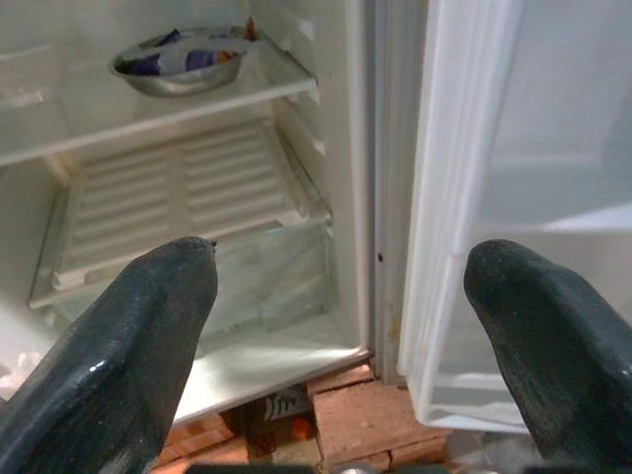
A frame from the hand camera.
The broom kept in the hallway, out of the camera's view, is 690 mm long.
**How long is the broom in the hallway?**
690 mm

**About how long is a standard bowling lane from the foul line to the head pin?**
About 60 feet (18.3 m)

**What distance is the metal bowl at (182,63) from the camera at? No need to be exact.**
42cm

**Which is at less depth: pixel (277,209) or pixel (256,127)?**
Pixel (277,209)

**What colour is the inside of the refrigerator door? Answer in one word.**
White

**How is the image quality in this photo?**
The image is somewhat blurry and grainy.

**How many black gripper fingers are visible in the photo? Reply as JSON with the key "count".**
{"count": 2}

